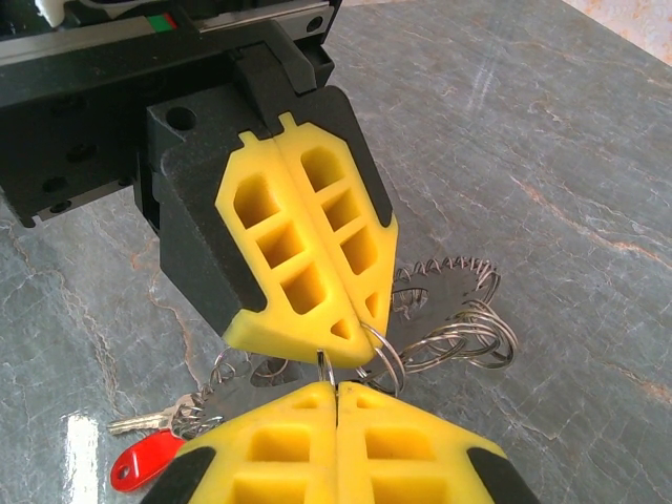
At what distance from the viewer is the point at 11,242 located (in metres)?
0.274

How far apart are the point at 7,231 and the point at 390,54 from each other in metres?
0.404

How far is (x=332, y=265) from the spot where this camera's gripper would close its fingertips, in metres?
0.032

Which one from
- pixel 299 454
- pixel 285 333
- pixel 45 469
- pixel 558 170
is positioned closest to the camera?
pixel 299 454

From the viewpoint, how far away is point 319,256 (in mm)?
99

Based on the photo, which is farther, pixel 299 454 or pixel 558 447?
pixel 558 447

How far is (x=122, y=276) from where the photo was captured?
263 mm

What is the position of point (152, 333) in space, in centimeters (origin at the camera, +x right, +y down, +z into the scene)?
(-11.0, 5.0, 24.0)

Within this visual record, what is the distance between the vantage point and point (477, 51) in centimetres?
48.7

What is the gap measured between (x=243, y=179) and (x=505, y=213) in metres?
0.274

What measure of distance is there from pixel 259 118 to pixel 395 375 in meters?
0.074

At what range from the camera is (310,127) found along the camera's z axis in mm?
101

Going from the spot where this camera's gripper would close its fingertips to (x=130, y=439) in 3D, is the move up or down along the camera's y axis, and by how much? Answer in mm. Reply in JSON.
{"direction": "down", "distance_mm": 60}

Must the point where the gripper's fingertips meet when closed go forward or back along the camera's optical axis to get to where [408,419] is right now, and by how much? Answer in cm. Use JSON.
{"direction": "back", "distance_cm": 2.1}

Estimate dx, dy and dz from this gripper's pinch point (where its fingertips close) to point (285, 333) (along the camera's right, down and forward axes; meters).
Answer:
(-0.013, -0.016, 0.000)

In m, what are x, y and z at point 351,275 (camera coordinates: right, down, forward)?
(0.003, 0.007, 0.104)

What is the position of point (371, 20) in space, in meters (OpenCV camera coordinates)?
(0.040, -0.293, 0.524)

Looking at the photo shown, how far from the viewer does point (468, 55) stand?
1.574ft

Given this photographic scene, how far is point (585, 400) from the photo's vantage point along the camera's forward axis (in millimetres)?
229

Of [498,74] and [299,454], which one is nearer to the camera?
[299,454]

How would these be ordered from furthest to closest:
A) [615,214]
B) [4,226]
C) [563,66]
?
1. [563,66]
2. [615,214]
3. [4,226]

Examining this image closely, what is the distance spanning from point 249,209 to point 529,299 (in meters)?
0.230

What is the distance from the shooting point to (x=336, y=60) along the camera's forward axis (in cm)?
45.4

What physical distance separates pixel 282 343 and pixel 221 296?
0.018m

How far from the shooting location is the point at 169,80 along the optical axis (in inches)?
3.47

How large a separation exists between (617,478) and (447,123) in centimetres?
30.2

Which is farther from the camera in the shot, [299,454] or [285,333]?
[285,333]
